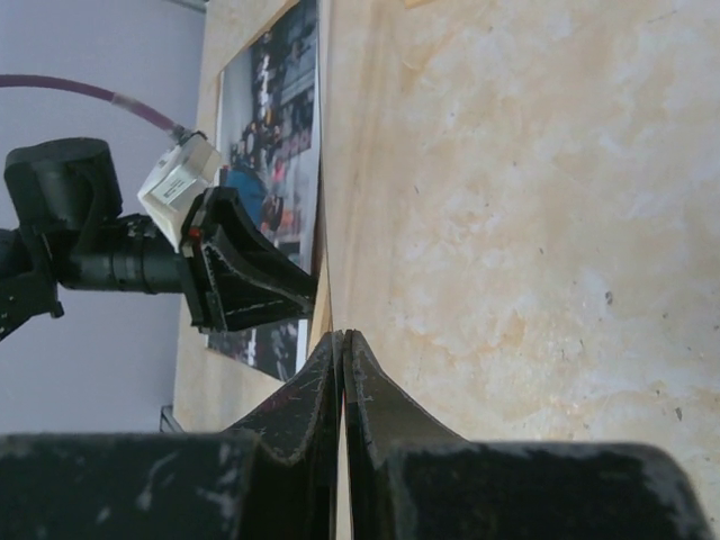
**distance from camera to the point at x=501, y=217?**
28.7cm, roughly.

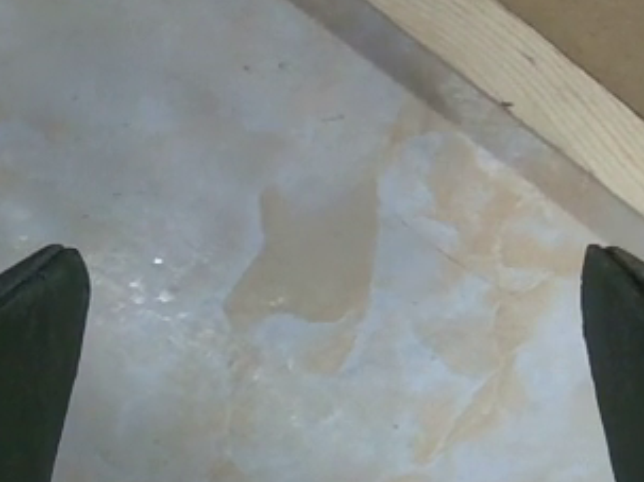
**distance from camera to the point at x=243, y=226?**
19.1cm, roughly.

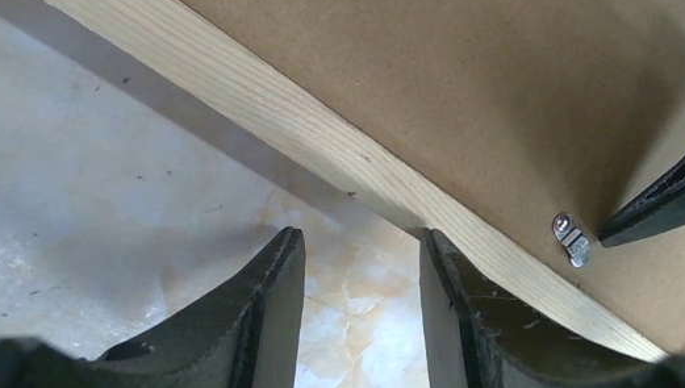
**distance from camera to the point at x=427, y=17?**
14.3cm, roughly.

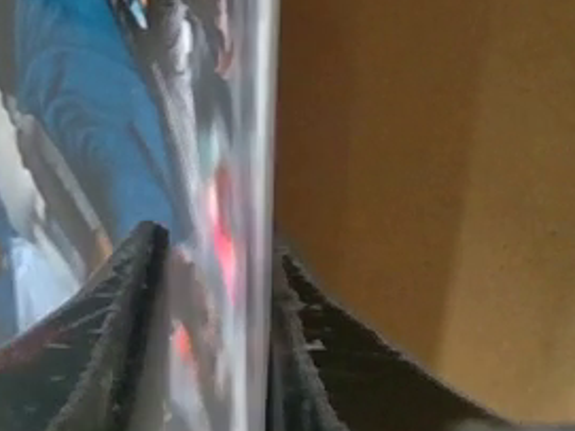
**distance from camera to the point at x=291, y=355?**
9.1cm, roughly.

